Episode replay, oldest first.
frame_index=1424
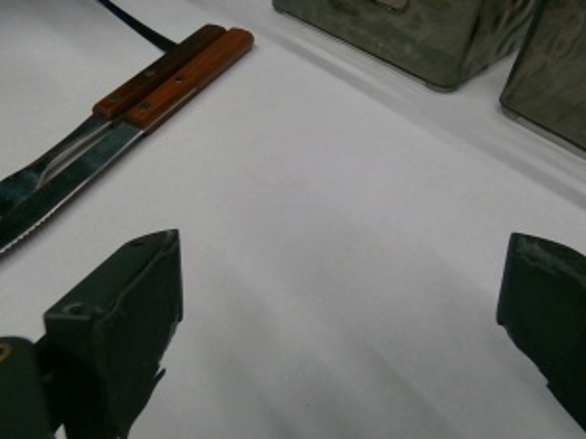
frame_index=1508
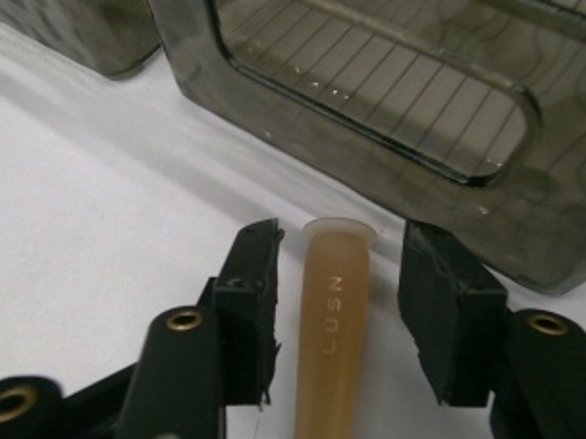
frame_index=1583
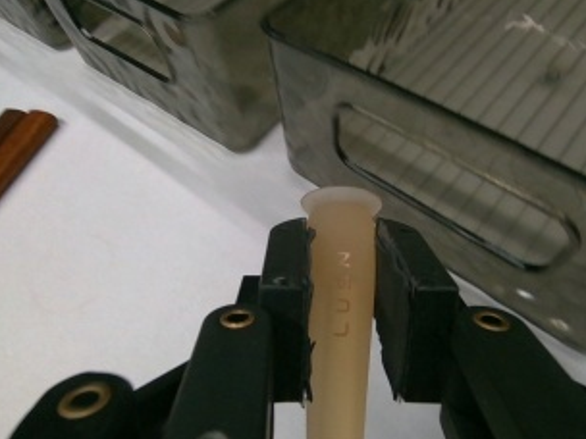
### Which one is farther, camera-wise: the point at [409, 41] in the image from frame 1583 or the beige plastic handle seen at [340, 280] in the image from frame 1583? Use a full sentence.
Between the point at [409, 41] in the image from frame 1583 and the beige plastic handle seen at [340, 280] in the image from frame 1583, the object deeper in the scene is the point at [409, 41] in the image from frame 1583.

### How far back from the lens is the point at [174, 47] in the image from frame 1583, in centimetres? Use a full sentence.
The z-distance from the camera to the point at [174, 47] in the image from frame 1583 is 17.6 cm.

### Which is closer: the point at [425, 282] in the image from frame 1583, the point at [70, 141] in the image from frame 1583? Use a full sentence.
For the point at [425, 282] in the image from frame 1583 versus the point at [70, 141] in the image from frame 1583, closer to the camera is the point at [425, 282] in the image from frame 1583.

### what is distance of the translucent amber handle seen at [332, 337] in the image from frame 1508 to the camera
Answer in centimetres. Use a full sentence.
The camera depth at the translucent amber handle seen at [332, 337] in the image from frame 1508 is 10.2 cm.

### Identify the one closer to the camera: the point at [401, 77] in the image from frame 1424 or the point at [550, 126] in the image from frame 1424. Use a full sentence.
Comparing how far the point at [401, 77] in the image from frame 1424 and the point at [550, 126] in the image from frame 1424 are from the camera, the nearer is the point at [550, 126] in the image from frame 1424.

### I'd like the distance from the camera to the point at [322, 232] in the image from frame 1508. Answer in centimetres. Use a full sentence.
The distance between the lens and the point at [322, 232] in the image from frame 1508 is 11.7 cm.

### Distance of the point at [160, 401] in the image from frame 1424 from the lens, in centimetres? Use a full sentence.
In camera coordinates, the point at [160, 401] in the image from frame 1424 has a depth of 12.4 cm.

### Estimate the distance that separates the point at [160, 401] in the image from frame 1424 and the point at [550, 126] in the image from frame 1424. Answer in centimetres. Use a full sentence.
The vector from the point at [160, 401] in the image from frame 1424 to the point at [550, 126] in the image from frame 1424 has a length of 19.9 cm.

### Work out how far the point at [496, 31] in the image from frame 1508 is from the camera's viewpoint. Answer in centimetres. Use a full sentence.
Measured from the camera, the point at [496, 31] in the image from frame 1508 is 7.0 cm away.

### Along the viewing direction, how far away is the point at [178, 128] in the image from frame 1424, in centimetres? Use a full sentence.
In camera coordinates, the point at [178, 128] in the image from frame 1424 has a depth of 20.8 cm.

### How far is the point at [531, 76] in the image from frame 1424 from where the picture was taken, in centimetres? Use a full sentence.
In camera coordinates, the point at [531, 76] in the image from frame 1424 has a depth of 18.8 cm.

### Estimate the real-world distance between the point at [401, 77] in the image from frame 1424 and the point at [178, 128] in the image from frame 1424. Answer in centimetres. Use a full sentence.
The point at [401, 77] in the image from frame 1424 and the point at [178, 128] in the image from frame 1424 are 12.4 cm apart.

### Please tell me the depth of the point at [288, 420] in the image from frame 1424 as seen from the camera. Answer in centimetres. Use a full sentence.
The point at [288, 420] in the image from frame 1424 appears at a camera distance of 12.0 cm.

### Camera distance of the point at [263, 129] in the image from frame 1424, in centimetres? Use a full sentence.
The range from the camera to the point at [263, 129] in the image from frame 1424 is 20.5 cm.

